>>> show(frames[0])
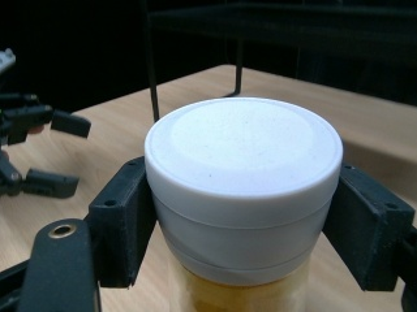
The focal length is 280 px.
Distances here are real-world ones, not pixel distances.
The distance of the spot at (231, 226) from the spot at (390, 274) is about 43 mm.
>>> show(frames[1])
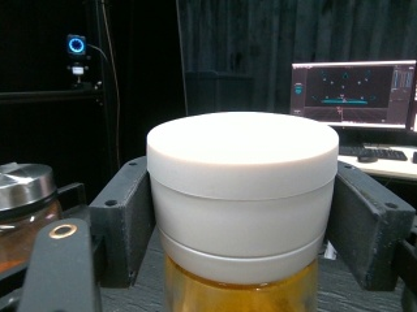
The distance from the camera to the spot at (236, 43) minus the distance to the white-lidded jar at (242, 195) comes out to 1913 mm.
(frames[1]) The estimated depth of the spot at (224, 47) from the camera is 2028 mm.
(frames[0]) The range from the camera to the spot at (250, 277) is 73 mm.
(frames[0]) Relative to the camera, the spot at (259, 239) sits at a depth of 67 mm.
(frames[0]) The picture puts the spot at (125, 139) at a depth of 312 mm.
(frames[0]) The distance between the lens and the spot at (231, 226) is 65 mm.
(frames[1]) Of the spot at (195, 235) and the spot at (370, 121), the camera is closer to the spot at (195, 235).
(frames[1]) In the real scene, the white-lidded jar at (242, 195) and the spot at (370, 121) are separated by 1681 mm, point to point.
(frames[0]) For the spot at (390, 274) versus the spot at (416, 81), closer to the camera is the spot at (390, 274).
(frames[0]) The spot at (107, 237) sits 68 mm from the camera.
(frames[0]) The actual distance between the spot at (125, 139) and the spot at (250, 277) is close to 265 mm.
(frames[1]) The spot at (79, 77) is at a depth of 1195 mm.
